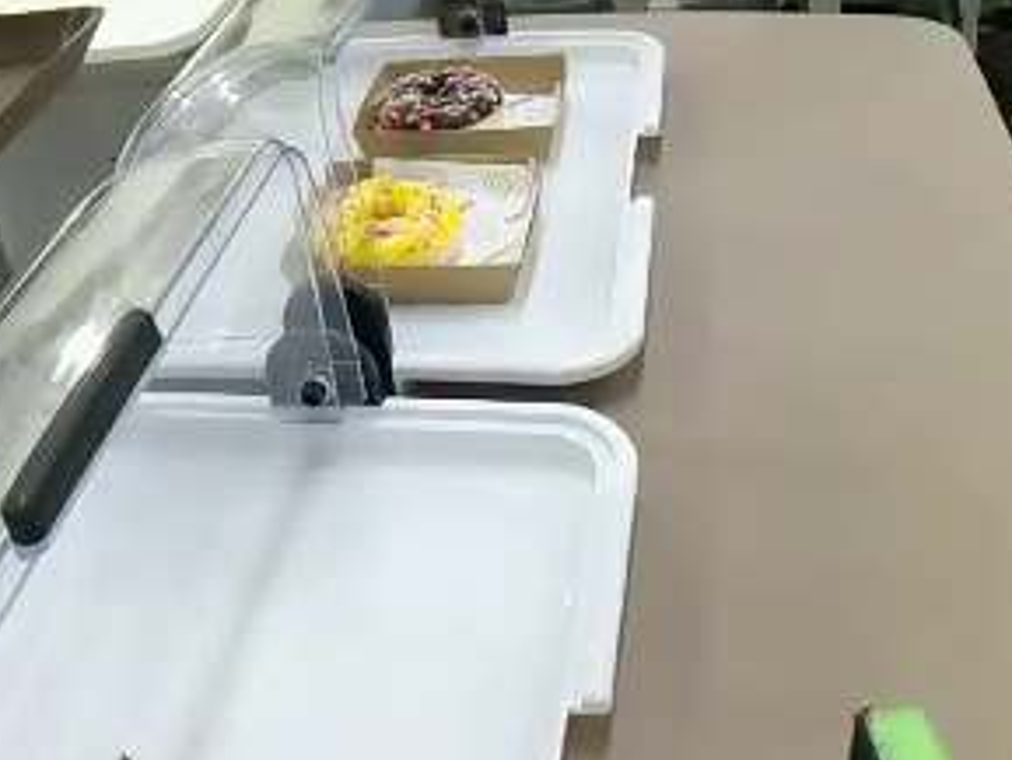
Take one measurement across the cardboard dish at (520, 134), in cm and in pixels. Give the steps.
Real span ≈ 14.9 cm
Opposite edges: (362, 106), (562, 106)
Span in pixels = 562 - 362 = 200 px
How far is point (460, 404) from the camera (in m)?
0.61
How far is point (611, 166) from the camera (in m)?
0.83
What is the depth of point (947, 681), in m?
0.47
